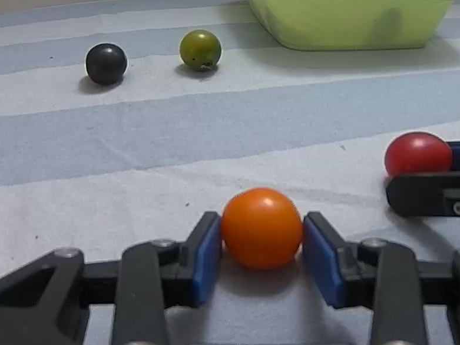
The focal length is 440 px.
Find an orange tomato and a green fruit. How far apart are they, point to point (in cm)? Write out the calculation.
Orange tomato: at (262, 228), depth ~ 13.7 cm
Green fruit: at (200, 51), depth ~ 26.6 cm
Difference across the image ~ 8.7 cm
Depth difference = 26.6 - 13.7 = 12.9 cm
Distance = sqrt(difference across the image**2 + depth difference**2) = sqrt(8.7**2 + 12.9**2) = 15.6 cm
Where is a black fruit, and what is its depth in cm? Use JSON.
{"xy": [105, 64], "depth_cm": 24.5}
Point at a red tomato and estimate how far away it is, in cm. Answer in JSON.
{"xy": [416, 152], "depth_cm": 18.2}
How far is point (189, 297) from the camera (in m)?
0.100
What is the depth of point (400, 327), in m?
0.065
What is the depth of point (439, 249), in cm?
16.5
